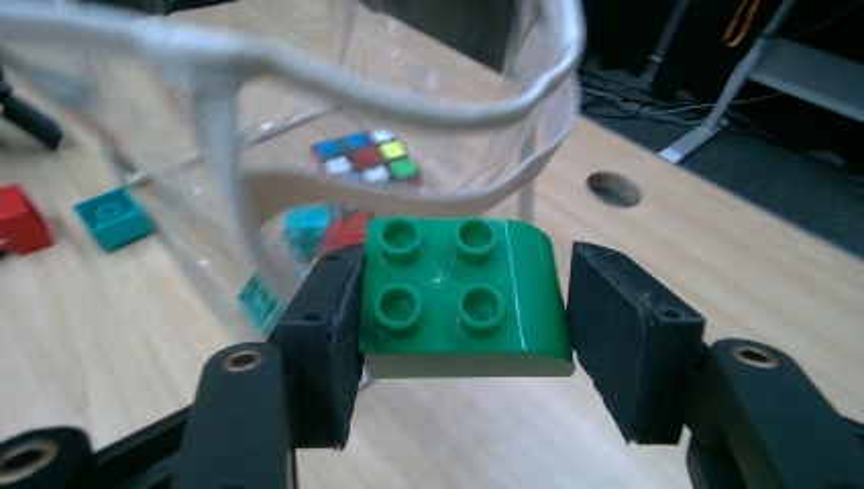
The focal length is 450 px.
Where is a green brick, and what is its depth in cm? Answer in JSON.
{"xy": [463, 304], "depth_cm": 8.6}
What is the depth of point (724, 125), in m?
1.78
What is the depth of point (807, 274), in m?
0.35
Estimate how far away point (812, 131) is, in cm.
172.2
